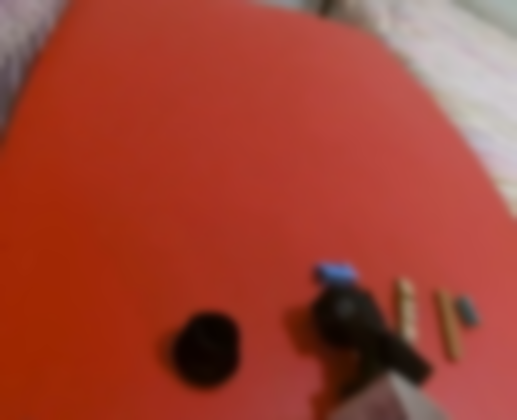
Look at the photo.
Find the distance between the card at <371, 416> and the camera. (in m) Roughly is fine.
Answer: 0.17 meters
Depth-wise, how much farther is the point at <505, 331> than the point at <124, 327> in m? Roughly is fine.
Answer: 0.09 meters
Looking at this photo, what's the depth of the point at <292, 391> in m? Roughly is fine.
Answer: 0.21 meters
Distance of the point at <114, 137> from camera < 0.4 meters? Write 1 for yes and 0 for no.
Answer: 1
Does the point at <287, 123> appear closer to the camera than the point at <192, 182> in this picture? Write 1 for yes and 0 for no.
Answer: 0
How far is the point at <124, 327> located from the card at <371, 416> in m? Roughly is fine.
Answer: 0.14 meters
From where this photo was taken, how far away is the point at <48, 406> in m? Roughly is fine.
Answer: 0.17 meters
